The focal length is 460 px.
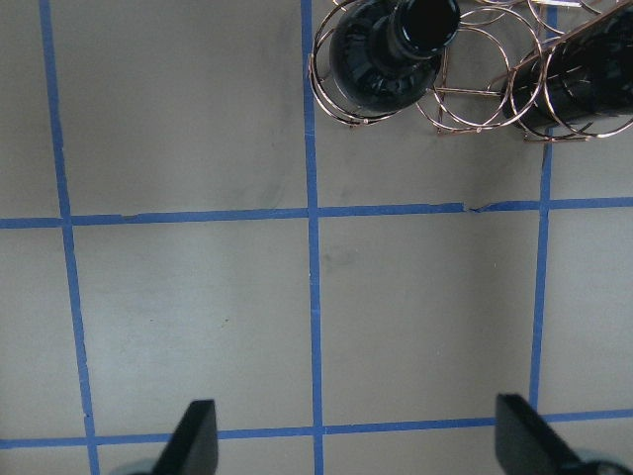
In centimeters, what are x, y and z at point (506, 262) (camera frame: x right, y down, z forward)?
(19.3, 2.9, 47.7)

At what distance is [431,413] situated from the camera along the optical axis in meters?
0.501

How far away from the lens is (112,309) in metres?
0.468

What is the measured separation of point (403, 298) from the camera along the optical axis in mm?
479

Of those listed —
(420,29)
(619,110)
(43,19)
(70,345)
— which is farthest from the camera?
(70,345)

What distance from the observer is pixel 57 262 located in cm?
45.8

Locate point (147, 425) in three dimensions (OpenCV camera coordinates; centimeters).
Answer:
(-18.7, 20.5, 49.0)

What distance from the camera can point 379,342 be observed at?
1.594ft

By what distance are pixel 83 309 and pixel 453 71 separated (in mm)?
440

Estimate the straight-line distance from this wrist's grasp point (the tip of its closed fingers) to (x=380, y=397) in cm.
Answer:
36.0

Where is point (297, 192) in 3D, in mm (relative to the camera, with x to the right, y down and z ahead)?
(-25, -42, 457)

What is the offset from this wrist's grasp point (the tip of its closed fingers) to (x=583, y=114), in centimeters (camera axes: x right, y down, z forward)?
(18.3, -14.9, 17.9)

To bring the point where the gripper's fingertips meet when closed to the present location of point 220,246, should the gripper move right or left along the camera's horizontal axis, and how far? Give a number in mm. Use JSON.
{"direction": "left", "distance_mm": 114}

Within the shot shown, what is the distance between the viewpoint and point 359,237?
1.531ft

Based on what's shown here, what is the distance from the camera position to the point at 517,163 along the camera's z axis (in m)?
0.461

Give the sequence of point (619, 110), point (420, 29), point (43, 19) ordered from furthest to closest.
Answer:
point (43, 19), point (619, 110), point (420, 29)

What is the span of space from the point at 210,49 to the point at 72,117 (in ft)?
0.482

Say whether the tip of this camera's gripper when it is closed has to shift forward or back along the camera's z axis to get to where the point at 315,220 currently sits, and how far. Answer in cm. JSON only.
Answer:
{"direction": "forward", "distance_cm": 30.2}

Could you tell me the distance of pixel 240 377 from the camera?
0.486 metres

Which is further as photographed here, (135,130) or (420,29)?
(135,130)

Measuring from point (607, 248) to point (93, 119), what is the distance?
0.536 meters

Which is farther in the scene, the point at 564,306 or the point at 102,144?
the point at 564,306

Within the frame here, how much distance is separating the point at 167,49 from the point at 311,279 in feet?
0.858

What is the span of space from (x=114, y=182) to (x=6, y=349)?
211 mm

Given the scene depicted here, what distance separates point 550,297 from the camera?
1.592 ft

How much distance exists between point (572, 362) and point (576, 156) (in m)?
0.223
